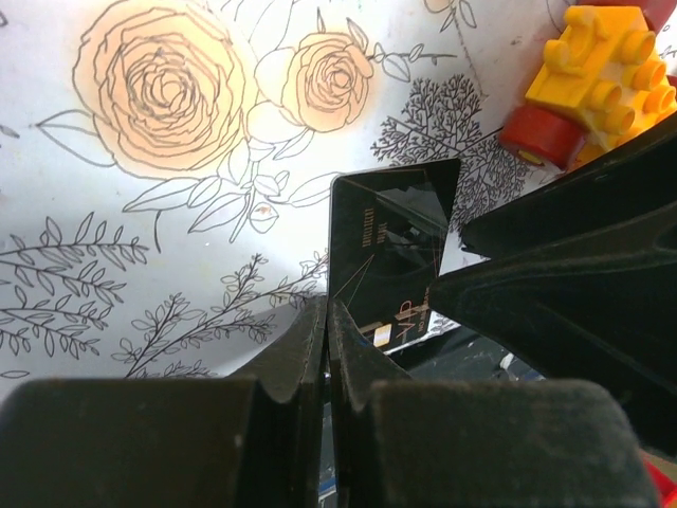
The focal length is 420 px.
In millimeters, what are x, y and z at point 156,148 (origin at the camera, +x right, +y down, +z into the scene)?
(-42, -26, 99)

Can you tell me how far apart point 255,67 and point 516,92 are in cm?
10.0

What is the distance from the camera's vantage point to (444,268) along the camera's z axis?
179mm

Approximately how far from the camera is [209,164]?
0.108 meters

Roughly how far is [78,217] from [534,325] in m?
0.129

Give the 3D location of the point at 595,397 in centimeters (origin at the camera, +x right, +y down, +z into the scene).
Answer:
(2.2, 1.1, 3.4)

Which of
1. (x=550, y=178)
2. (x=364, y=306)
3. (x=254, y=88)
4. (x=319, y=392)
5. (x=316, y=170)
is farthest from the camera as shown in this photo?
(x=550, y=178)

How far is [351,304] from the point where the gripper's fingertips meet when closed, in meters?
0.014

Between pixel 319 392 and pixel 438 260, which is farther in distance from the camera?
pixel 438 260

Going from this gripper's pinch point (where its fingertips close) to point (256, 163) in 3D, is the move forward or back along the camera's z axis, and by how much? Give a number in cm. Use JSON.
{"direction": "back", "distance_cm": 3.6}

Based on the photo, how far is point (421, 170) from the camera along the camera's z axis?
0.476 ft

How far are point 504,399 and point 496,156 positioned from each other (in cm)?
14.7

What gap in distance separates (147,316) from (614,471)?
116mm

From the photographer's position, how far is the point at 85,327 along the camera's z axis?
11.1 cm

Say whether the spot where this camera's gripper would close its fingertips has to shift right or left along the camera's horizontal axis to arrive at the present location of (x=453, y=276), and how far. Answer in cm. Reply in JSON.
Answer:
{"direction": "right", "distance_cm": 4.3}

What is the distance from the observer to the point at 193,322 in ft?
0.419

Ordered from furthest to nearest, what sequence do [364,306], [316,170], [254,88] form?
[364,306], [316,170], [254,88]

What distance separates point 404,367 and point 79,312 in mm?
149

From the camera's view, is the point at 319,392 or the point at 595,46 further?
the point at 595,46

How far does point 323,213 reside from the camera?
0.435 ft

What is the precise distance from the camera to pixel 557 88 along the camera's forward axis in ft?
0.430

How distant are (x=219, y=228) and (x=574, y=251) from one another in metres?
0.095

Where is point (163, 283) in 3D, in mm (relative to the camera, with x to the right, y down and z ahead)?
(-47, 7, 117)

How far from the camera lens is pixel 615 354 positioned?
0.108m

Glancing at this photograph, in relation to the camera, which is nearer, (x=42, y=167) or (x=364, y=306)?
(x=42, y=167)

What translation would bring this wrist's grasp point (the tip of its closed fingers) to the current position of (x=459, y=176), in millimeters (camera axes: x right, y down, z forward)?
(51, -49, 7)

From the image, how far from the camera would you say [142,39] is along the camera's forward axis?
0.088 m
